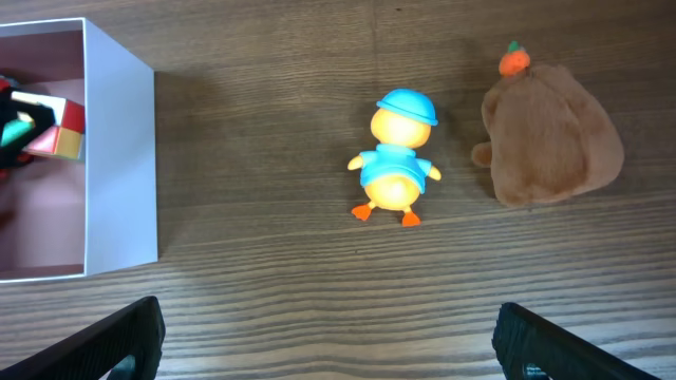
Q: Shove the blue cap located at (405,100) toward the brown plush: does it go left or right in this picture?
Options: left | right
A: right
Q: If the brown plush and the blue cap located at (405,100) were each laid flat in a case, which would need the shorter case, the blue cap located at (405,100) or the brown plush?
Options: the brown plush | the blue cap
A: the blue cap
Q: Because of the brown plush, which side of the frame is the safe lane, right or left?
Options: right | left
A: left
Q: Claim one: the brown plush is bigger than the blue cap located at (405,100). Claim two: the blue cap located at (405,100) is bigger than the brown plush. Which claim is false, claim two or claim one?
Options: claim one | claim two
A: claim two
